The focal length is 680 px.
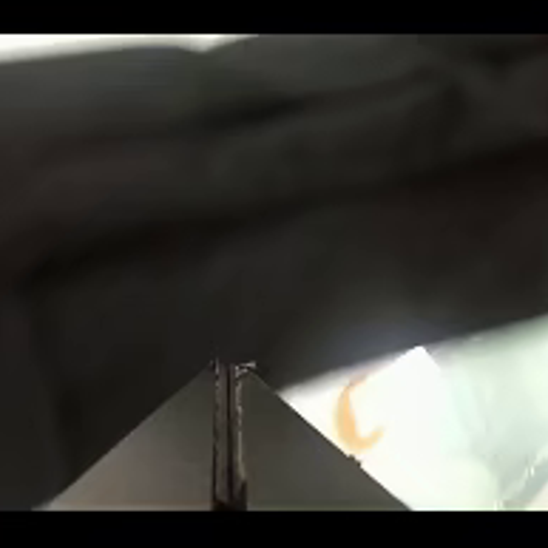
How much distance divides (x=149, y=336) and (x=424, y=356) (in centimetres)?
17.3

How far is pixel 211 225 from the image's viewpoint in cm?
30.9

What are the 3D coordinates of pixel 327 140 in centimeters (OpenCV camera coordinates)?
(2.7, -6.8, 35.0)

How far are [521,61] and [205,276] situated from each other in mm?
272

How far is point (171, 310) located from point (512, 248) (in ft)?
0.790

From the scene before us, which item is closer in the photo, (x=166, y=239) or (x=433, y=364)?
(x=166, y=239)

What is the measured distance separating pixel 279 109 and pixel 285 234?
60 millimetres

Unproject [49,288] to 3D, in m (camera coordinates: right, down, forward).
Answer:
(-0.088, 0.006, 0.264)

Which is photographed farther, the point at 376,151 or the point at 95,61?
the point at 376,151

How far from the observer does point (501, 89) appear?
43.5cm

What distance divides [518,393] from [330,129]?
0.711 ft

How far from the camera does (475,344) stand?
1.376ft

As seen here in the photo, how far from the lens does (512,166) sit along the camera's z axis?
1.442 feet

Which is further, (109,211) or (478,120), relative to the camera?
(478,120)

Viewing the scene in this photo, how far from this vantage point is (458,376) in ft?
1.344

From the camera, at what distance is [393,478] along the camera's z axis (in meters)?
0.376

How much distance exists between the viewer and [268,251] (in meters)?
0.327

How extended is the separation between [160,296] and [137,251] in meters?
0.022

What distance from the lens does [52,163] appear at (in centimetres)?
26.5

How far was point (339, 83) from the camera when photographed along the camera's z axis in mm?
355

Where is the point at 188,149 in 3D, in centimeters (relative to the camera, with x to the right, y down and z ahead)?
(-3.8, -5.5, 30.2)
